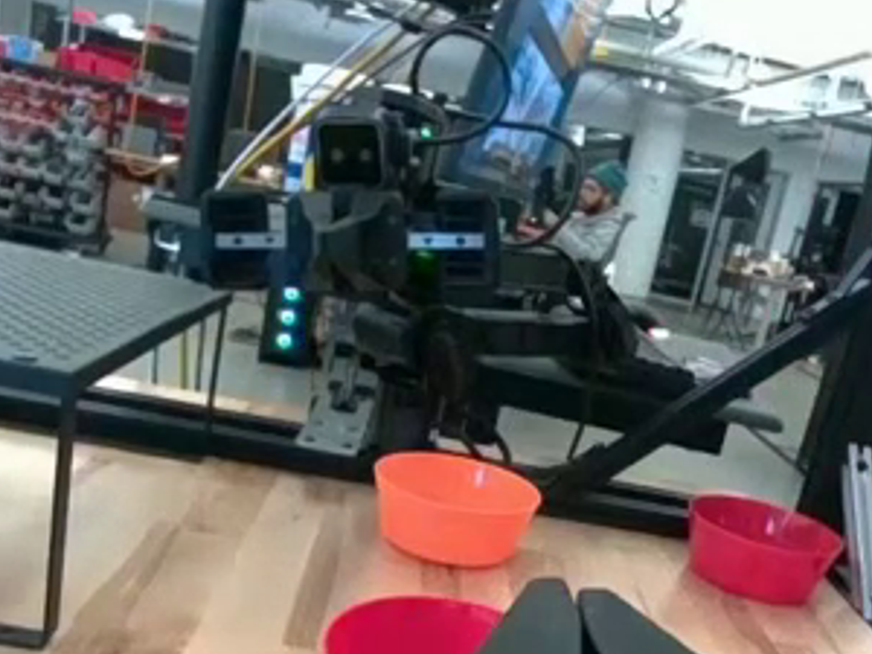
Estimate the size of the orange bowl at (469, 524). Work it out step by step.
True span ≈ 9.7 cm
Edges: (378, 495), (527, 525)
Span in the image = √((527 − 378)² + (525 − 495)²) = 152 px
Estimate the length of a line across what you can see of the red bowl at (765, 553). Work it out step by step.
True span ≈ 9.9 cm
Edges: (689, 527), (824, 572)
Span in the image = √((824 − 689)² + (572 − 527)²) = 142 px
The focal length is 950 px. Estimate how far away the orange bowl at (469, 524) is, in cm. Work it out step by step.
Distance = focal length × true span ÷ span in the image = 950 × 9.7 ÷ 152 = 60.6 cm
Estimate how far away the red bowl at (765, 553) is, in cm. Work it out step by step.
Distance = focal length × true span ÷ span in the image = 950 × 9.9 ÷ 142 = 66.2 cm
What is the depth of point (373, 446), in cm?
72.5
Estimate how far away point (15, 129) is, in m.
3.70
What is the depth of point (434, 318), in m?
0.71
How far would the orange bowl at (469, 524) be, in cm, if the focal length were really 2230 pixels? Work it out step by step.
Distance = focal length × true span ÷ span in the image = 2230 × 9.7 ÷ 152 = 142.3 cm
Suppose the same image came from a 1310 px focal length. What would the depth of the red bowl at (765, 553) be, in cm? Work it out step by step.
Distance = focal length × true span ÷ span in the image = 1310 × 9.9 ÷ 142 = 91.3 cm
